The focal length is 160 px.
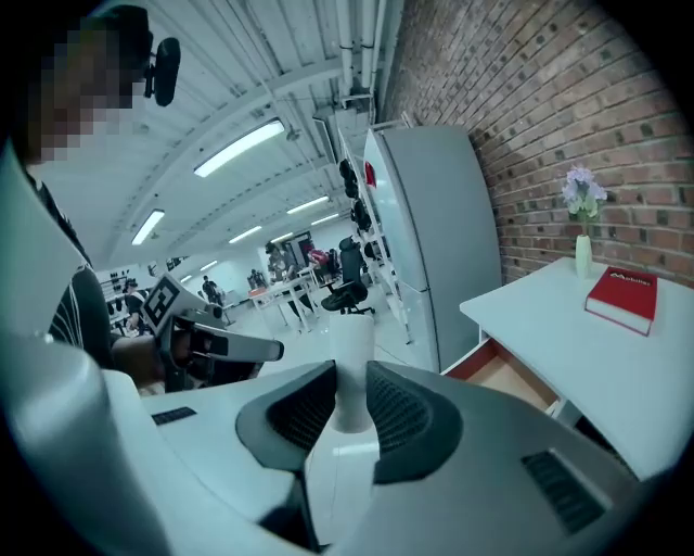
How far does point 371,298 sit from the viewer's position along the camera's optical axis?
3020 millimetres

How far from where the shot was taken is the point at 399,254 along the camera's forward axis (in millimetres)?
1012

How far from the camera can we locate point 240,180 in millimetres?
2550

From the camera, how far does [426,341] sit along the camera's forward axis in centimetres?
94.5

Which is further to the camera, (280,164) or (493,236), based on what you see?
(280,164)

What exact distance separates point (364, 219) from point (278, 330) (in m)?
2.40

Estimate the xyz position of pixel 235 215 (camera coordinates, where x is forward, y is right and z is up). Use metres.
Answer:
(3.419, -2.776, 1.629)

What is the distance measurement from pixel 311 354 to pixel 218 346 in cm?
188.7

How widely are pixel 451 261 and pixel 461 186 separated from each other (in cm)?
41.6

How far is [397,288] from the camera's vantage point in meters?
1.39

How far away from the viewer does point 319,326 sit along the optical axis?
250.7cm

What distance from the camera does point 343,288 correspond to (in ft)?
6.51

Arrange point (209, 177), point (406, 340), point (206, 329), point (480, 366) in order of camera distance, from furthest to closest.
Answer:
point (209, 177), point (406, 340), point (480, 366), point (206, 329)

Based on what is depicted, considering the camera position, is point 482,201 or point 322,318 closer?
point 482,201

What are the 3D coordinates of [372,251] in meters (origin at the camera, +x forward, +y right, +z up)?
(2.241, 0.345, 0.417)

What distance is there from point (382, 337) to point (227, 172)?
3.55 metres

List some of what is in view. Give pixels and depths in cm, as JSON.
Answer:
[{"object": "small white cylinder", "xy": [349, 370], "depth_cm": 11.1}]

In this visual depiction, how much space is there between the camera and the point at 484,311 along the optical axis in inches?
14.86
